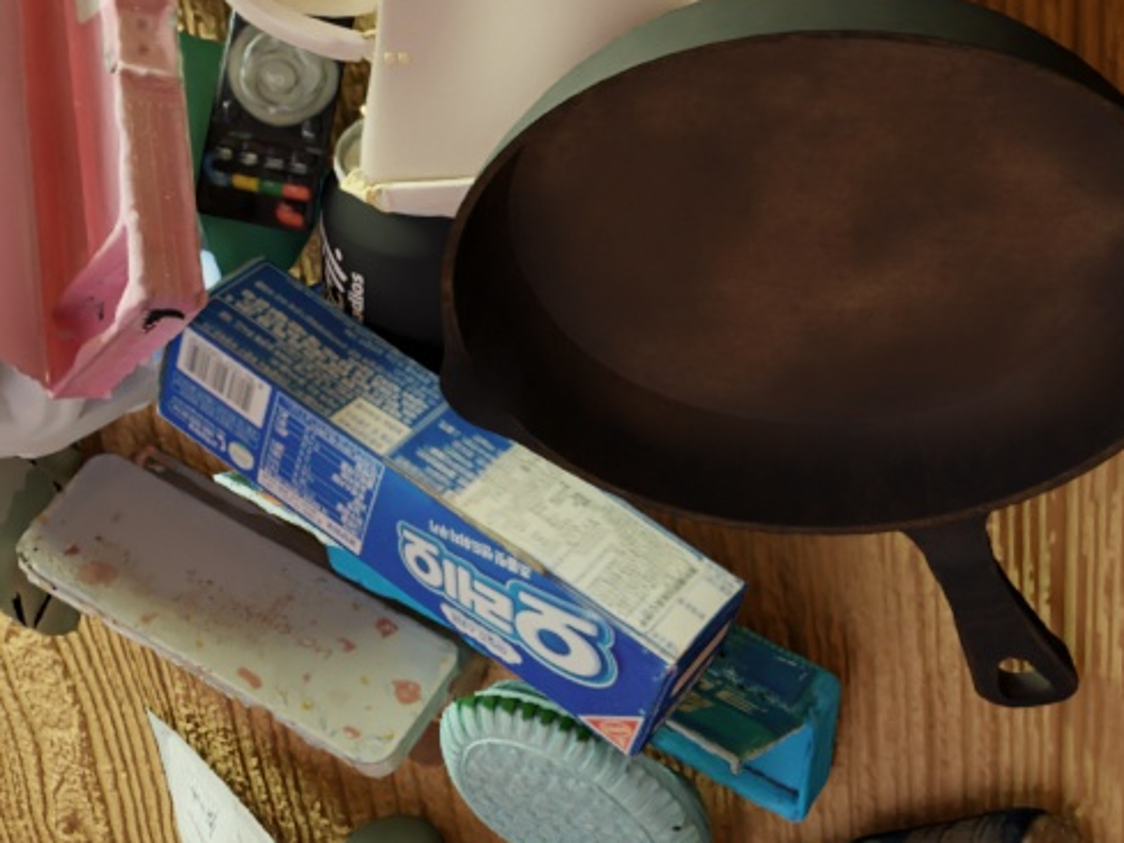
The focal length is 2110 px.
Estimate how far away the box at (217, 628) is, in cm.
101.2
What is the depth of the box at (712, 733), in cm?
86.2
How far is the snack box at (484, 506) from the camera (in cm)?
76.4
